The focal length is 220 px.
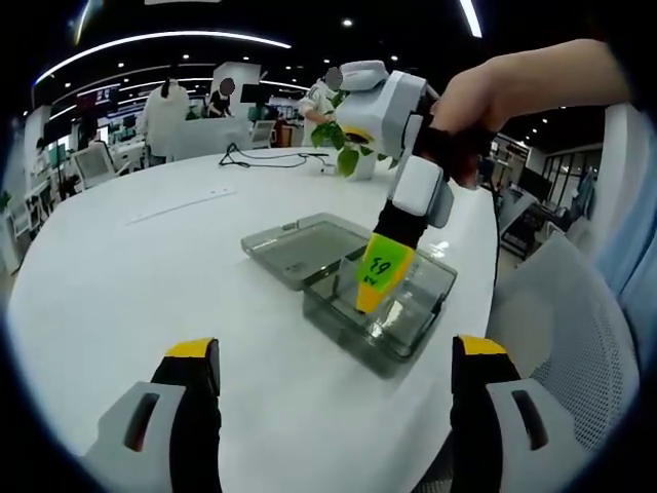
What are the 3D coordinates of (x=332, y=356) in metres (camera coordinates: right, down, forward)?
(-0.001, 0.102, 0.179)

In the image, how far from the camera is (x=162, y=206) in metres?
0.37

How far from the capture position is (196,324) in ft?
0.58

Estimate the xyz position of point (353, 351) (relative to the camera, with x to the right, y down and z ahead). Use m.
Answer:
(0.019, 0.101, 0.187)

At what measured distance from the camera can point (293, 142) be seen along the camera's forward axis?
405.6 centimetres

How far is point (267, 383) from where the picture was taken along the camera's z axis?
0.477ft

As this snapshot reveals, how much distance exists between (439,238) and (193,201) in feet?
1.81

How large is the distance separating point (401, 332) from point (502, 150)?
5.73m

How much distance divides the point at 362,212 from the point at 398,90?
0.36 meters

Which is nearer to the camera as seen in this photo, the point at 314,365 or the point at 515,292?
the point at 314,365

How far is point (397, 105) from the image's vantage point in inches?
4.90

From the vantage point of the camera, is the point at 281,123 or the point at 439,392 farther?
the point at 281,123

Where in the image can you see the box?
(385, 318)

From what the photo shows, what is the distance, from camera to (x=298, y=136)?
4001 millimetres

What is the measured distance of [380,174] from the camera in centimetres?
88.8

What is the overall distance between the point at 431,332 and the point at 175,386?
0.796 ft

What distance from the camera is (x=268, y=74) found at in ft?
13.13

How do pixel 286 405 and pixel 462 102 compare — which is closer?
pixel 462 102
